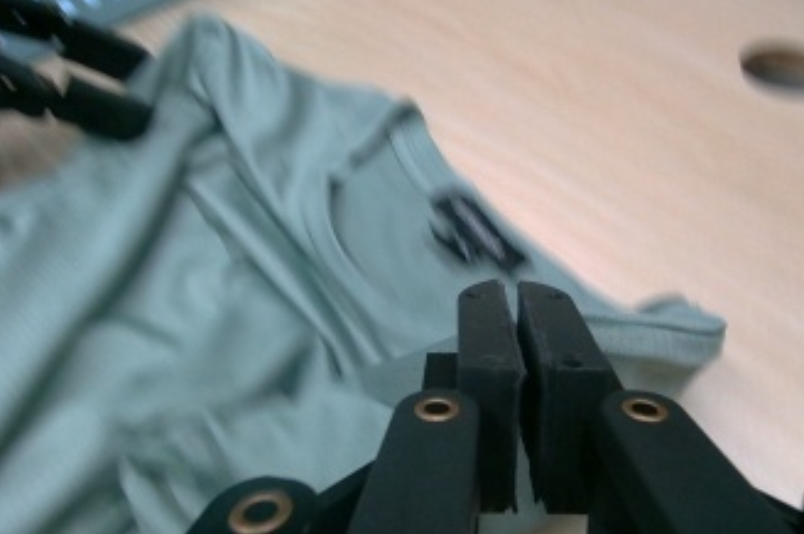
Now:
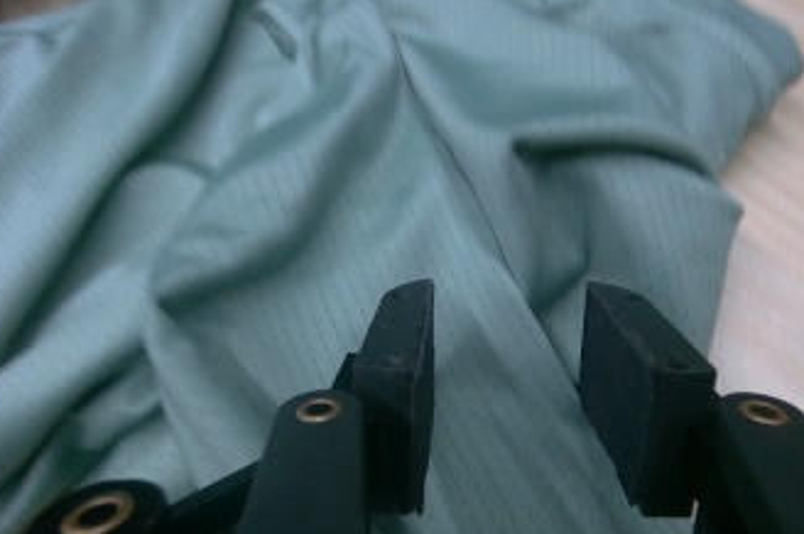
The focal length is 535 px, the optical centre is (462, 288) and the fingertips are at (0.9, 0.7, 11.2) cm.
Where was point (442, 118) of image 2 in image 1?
[360, 299]
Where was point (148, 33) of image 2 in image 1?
[97, 214]
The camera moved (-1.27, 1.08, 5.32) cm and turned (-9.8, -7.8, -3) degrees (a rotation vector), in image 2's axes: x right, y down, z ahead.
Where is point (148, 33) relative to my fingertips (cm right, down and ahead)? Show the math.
Same point in image 1: (97, 214)
Lens distortion: small
With the camera's turn undone = (97, 214) rotated by (9.8, 7.8, 3) degrees = (190, 110)
Shift in y = 110 - 33 = 77 px
Pixels from centre = 110 - 288 = -178 px
Depth = (focal length * move down - pixels from centre * move ahead) / shift = (535 * 1.08 - (-178) * 5.32) / 77 = (577.8 - (-946.96)) / 77 = 1524.76 / 77 = 19.8 cm
Right of the camera ~ -11.8 cm
Down from the camera ~ -9.5 cm
From the fingertips = (right, down, depth) - fingertips = (-11.8, -9.5, 19.8) - (0.9, 0.7, 11.2) = (-12.7, -10.2, 8.6) cm
If I closed now, would that point be between the fingertips? no
